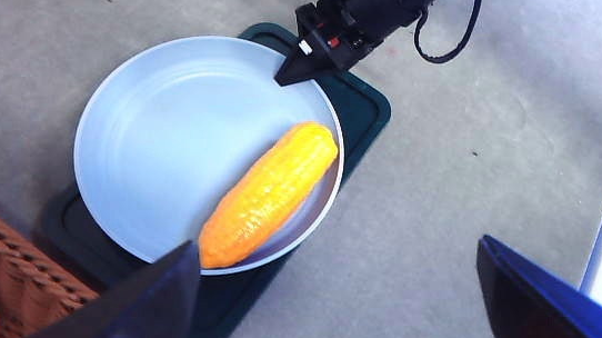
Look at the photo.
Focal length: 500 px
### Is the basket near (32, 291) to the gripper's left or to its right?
Left, that's it.

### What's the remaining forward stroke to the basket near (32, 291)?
142 mm from the fingertips.

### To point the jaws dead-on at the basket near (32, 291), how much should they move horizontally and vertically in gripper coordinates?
You'd move 183 mm left and 123 mm down.

